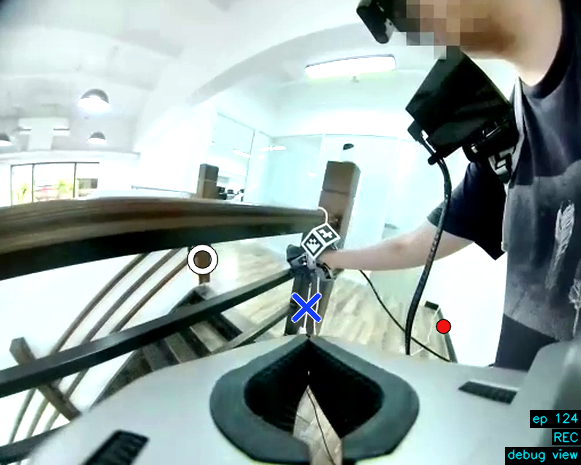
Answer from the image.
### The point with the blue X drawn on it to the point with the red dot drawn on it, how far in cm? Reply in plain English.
A string stretched from the point with the blue X drawn on it to the point with the red dot drawn on it would measure 196 cm.

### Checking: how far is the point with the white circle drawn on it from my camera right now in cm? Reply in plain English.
The image puts the point with the white circle drawn on it at a depth of 168 cm.

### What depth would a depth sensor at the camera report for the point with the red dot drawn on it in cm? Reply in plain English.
The distance from the camera to the point with the red dot drawn on it is 136 cm.

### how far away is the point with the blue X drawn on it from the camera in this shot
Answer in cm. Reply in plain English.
In this image, the depth of the point with the blue X drawn on it is roughly 69 cm.

